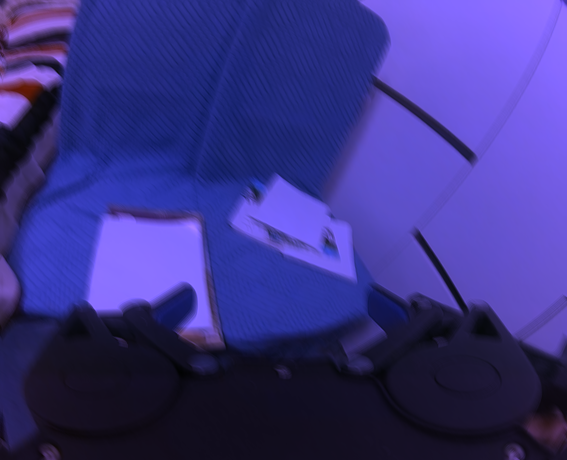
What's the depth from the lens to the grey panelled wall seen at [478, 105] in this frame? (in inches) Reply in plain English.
The camera sees the grey panelled wall seen at [478, 105] at a depth of 17.1 inches.
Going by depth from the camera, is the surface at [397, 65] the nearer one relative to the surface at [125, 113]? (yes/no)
no
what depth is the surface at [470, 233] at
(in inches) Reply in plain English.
The depth of the surface at [470, 233] is 19.0 inches.
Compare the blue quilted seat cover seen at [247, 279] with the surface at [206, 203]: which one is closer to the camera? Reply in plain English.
Comparing the blue quilted seat cover seen at [247, 279] with the surface at [206, 203], the nearer to the camera is the blue quilted seat cover seen at [247, 279].
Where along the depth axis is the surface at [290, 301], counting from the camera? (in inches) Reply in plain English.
The surface at [290, 301] has a depth from the camera of 18.5 inches.
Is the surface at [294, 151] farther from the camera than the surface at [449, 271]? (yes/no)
yes
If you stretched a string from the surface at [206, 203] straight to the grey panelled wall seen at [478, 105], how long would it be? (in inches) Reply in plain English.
A straight line from the surface at [206, 203] to the grey panelled wall seen at [478, 105] would be 26.2 inches long.
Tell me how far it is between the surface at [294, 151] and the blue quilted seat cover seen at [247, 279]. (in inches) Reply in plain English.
The surface at [294, 151] and the blue quilted seat cover seen at [247, 279] sit about 14.0 inches from each other.
